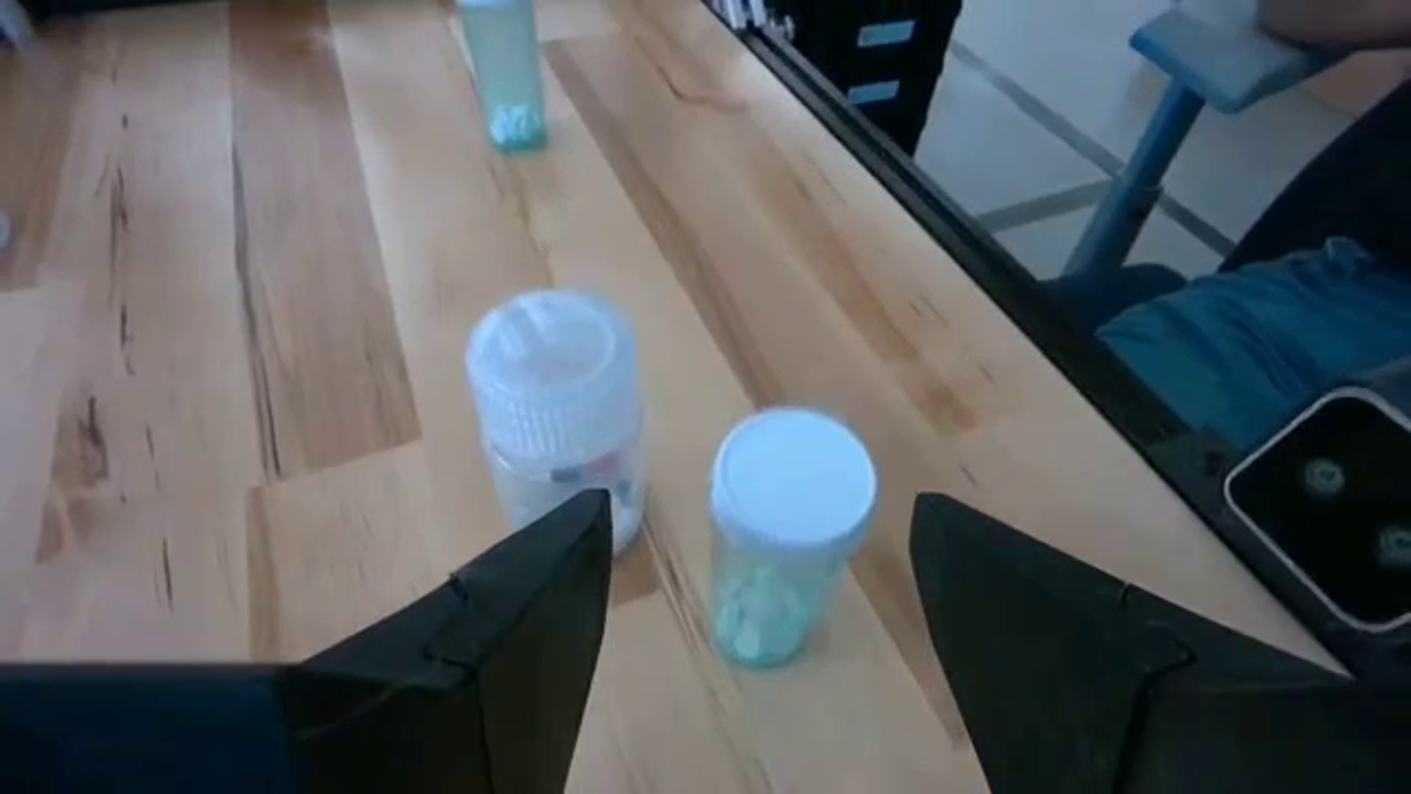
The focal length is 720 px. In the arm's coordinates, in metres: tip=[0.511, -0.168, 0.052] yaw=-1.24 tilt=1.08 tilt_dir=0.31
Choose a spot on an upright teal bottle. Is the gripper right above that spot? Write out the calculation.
Upright teal bottle: at (788, 530)
Going straight down, the gripper lands at: (768, 569)
Offset right in the picture ≈ 0.003 m
Offset up in the picture ≈ 0.003 m
Picture right, in the arm's axes = (cos(yaw), sin(yaw)) = (cos(-1.24), sin(-1.24)) = (0.325, -0.946)
Picture up, in the arm's axes = (-sin(yaw), cos(yaw)) = (0.946, 0.325)
Move = offset right × picture right + offset up × picture up = 0.003 × (0.325, -0.946) + 0.003 × (0.946, 0.325) = (0.004, -0.002) m
Target = tip + move = (0.511, -0.168) + (0.004, -0.002) = (0.515, -0.170) m
Distance to move = √(0.004² + (-0.002)²) = 0.004 m
Lined up (within 0.02 m)? 0.004 < 0.02, so yes
